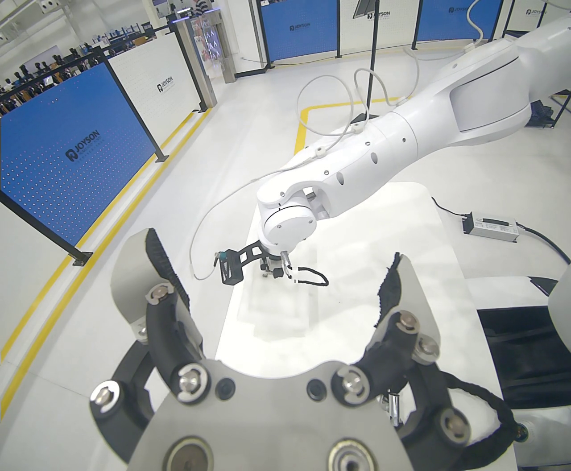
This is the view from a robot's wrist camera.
**What's the camera's distance to the spot at pixel (228, 64)? (in meters)**
4.08 m.

**How far into the scene is the spot at pixel (69, 291), counting from the camera? (in meters)**
1.53 m.

**Please estimate how far the spot at pixel (69, 291) lies from the spot at pixel (367, 19). (in meters)**
5.92 m.

**Tell me the distance from the viewpoint to the spot at pixel (100, 102). (in meters)**
1.82 m.

**How much farther into the scene does the spot at pixel (177, 192) lie than the spot at pixel (243, 332)? (in meters)**
1.59 m.

**What depth does the camera see the spot at pixel (216, 140) at? (in meters)**
2.72 m.

**Between the spot at pixel (228, 64) and the spot at pixel (243, 332), how far is it? (in meters)**
5.19 m.

